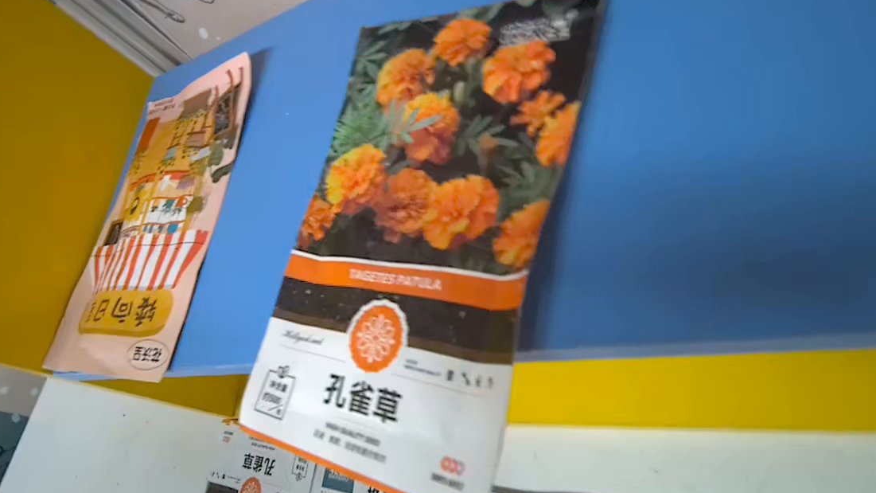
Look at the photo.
Prompt: Report the longest visible dimension of the glossy marigold-print seed packet @ [380, 379].
A) 0.04 metres B) 0.08 metres C) 0.02 metres D) 0.17 metres
Response: D

Prompt: I want to know how far the glossy marigold-print seed packet @ [380, 379] is from the camera.
A) 0.18 metres B) 0.10 metres
Response: A

